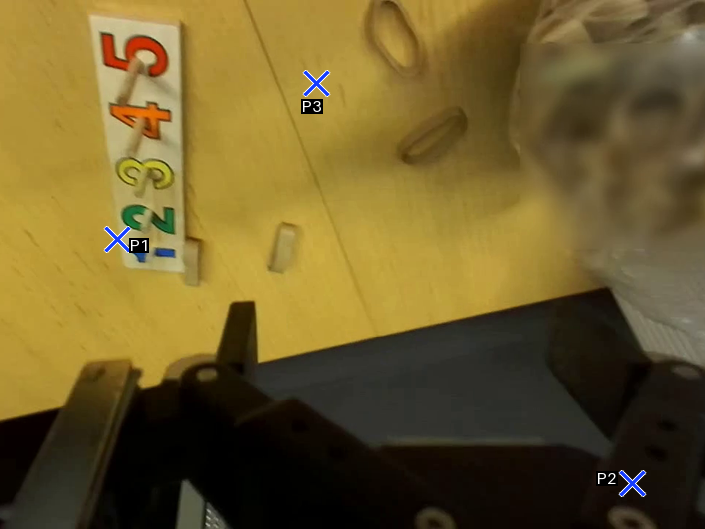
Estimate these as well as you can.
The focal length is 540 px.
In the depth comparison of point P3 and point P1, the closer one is point P3.
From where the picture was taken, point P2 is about 3.1 inches away.
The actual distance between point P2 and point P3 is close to 13.0 inches.
